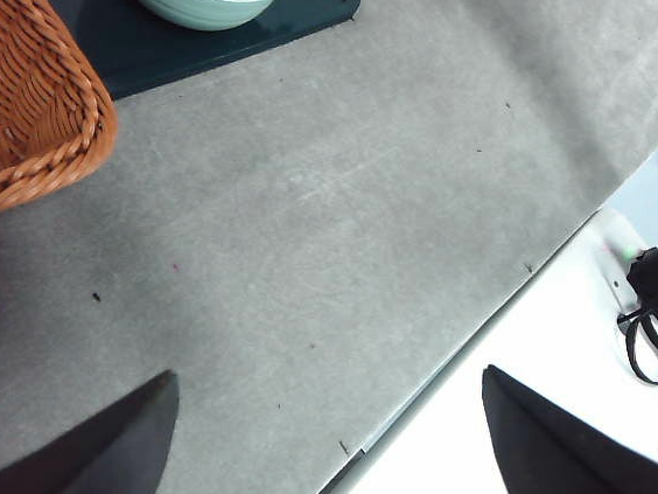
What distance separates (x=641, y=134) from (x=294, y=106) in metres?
0.417

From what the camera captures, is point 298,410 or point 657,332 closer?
point 298,410

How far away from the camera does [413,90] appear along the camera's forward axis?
1.440 feet

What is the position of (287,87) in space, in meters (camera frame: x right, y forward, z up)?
(-0.029, 0.380, 0.114)

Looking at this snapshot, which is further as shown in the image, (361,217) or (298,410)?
(361,217)

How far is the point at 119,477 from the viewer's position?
9.4 cm

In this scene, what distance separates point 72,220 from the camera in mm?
280

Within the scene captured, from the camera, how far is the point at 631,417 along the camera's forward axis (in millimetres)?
415

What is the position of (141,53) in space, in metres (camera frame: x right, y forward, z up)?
(-0.115, 0.331, 0.119)

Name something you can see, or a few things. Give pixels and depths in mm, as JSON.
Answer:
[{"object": "bowl", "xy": [184, 9], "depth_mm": 314}]

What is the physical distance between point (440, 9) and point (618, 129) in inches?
9.17

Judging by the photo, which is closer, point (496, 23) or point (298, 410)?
point (298, 410)

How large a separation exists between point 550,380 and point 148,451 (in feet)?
1.156

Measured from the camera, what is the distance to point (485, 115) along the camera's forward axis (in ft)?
1.542

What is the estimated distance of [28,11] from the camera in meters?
0.246

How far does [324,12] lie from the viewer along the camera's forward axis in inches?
16.47

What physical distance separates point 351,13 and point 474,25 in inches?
5.72

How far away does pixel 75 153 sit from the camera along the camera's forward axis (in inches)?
9.00
